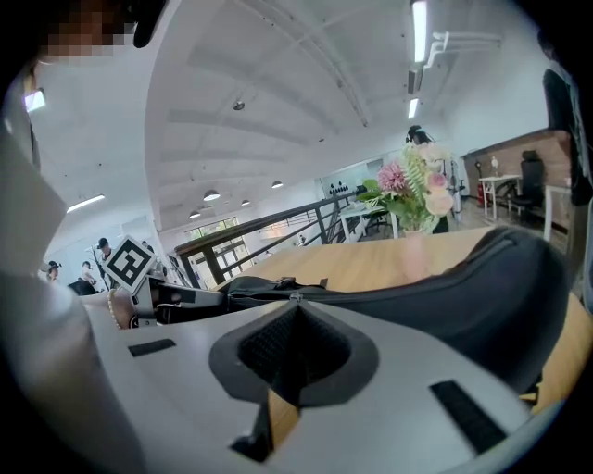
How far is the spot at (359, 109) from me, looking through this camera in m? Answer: About 3.11 metres
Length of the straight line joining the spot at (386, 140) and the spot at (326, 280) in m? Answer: About 5.88 metres
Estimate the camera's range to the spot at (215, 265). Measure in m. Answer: About 0.79 metres
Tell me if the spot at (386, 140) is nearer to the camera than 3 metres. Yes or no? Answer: No
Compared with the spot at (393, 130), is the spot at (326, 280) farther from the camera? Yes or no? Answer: No
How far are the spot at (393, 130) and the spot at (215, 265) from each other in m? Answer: About 6.18 metres
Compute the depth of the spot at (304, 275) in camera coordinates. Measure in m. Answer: About 0.52 metres
